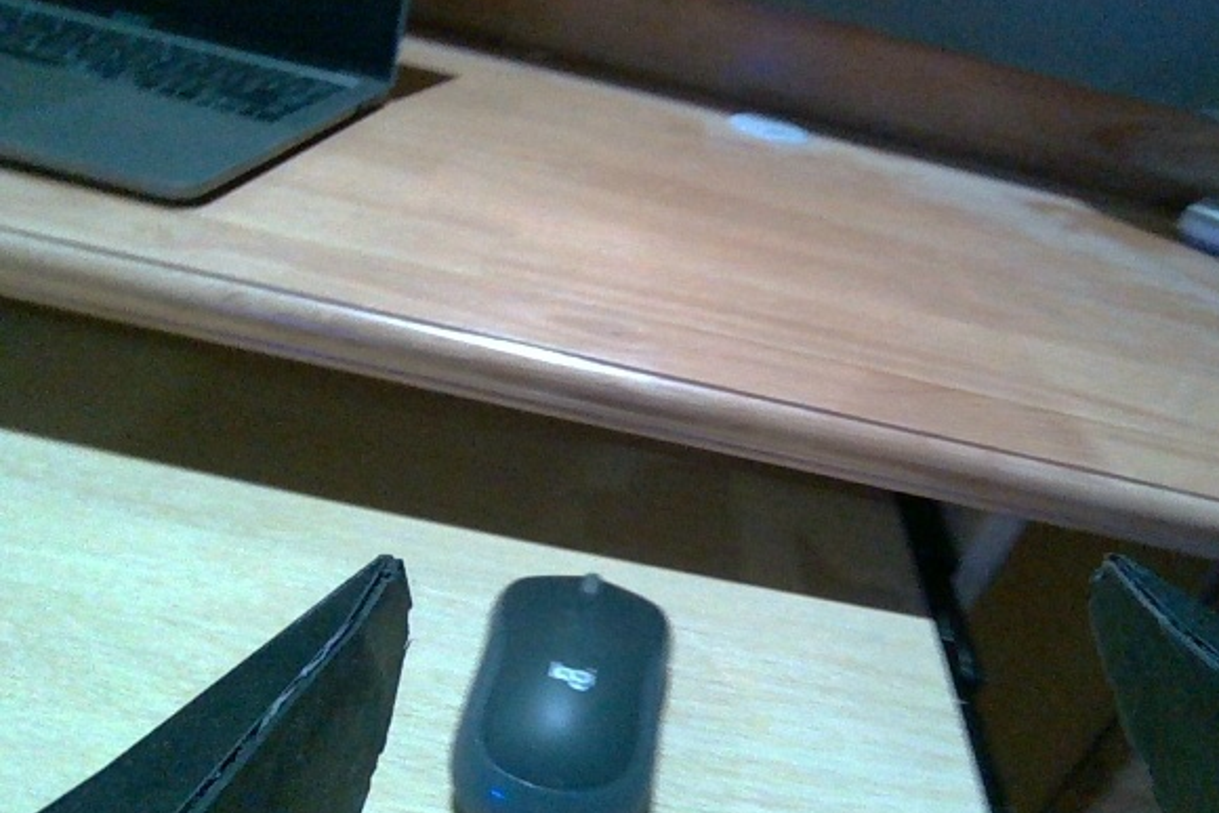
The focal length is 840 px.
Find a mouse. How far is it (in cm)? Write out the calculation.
Position in the image: (562, 711)
Edges: (467, 701), (659, 726)
Apparent size = √((659 - 467)² + (726 - 701)²) = 194 px
True size ≈ 5.2 cm
Distance = focal length · true size / apparent size = 840 · 5.2 / 194 = 22.5 cm
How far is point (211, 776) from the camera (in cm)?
6.5
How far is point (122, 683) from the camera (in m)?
0.232
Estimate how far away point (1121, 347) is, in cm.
41.7
